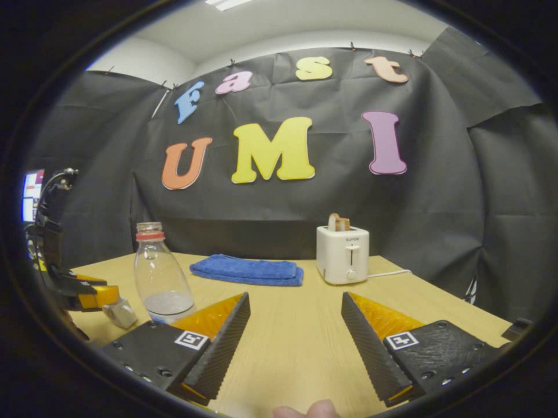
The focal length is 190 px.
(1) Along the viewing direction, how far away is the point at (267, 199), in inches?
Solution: 27.3 inches
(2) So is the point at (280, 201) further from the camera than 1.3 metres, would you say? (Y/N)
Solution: N
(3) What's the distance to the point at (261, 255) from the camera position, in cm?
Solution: 71.7 centimetres
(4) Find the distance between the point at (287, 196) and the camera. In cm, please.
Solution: 67.8 centimetres
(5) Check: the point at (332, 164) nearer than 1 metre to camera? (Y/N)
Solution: Y
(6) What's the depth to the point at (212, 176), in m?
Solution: 0.760 metres
